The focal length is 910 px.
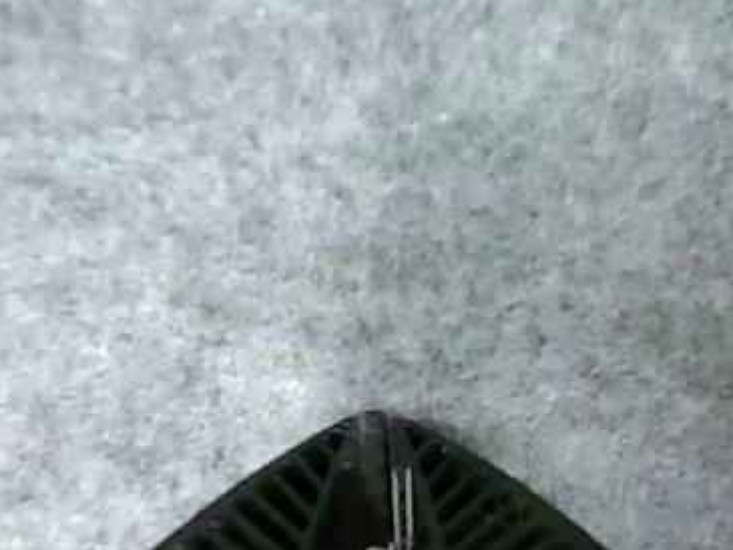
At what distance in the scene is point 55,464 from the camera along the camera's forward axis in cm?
12.5

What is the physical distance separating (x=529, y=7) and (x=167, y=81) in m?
0.043

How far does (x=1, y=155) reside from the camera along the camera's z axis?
112 millimetres

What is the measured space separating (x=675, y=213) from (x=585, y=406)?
0.028m

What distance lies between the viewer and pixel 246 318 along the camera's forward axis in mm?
117

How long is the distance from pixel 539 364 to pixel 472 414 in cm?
1.1

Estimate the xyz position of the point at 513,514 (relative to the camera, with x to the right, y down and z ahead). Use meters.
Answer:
(0.016, 0.027, 0.101)

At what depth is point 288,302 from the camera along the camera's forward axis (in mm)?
116

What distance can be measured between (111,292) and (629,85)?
0.068 m

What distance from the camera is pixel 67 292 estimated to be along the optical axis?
0.117m

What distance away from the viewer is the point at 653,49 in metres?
0.105

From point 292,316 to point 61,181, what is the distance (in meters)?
0.032

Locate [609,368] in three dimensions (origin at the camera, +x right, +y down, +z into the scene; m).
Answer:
(0.032, 0.012, 0.117)

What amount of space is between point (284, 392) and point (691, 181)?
5.8 cm

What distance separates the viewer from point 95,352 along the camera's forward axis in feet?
0.392

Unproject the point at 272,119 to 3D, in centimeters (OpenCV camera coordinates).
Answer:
(-1.1, -1.8, 10.9)

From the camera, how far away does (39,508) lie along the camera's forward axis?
12.7 centimetres

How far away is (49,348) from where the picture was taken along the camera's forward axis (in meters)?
0.120
